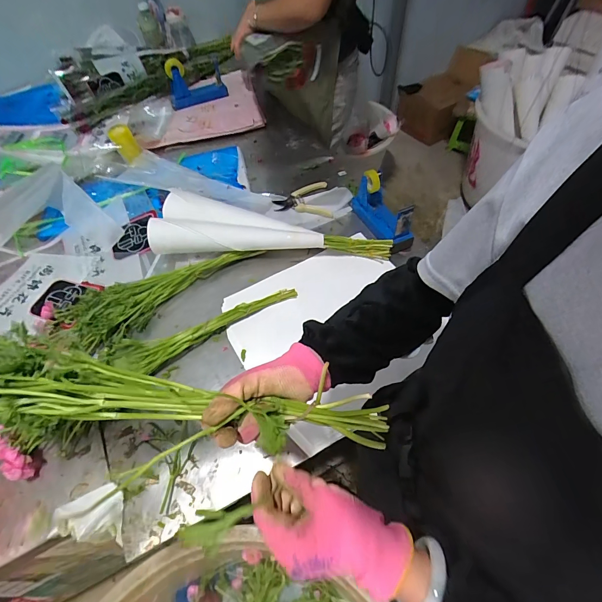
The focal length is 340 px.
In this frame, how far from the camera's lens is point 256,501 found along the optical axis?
288 millimetres

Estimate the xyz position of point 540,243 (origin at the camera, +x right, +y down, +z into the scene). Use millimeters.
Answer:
(158, -38, 226)

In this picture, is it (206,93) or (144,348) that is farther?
(206,93)

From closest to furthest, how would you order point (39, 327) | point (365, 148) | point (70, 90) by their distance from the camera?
point (39, 327) < point (70, 90) < point (365, 148)

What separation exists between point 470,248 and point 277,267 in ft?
1.897

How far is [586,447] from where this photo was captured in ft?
0.634

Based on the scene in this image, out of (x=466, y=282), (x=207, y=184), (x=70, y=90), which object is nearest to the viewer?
(x=466, y=282)

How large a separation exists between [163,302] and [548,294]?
0.736 m

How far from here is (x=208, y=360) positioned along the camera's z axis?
69.7 centimetres

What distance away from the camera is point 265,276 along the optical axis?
0.836 m

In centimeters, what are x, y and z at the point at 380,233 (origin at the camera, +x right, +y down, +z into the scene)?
(19.6, -16.8, 84.6)

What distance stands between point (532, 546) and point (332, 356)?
0.703 ft

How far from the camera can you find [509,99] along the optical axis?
1766 millimetres

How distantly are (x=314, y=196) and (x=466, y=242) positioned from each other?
681 millimetres

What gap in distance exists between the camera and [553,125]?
237mm

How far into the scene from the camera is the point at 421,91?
7.900 feet

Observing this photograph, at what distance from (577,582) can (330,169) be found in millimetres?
1072

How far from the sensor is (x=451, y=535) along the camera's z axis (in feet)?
0.991

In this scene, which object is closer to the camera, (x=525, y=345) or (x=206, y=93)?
(x=525, y=345)

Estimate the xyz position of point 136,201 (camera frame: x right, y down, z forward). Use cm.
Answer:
(-47.5, -28.7, 98.1)

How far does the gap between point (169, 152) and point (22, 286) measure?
595 millimetres

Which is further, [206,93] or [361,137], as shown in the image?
[361,137]

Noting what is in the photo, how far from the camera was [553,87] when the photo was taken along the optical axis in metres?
1.805
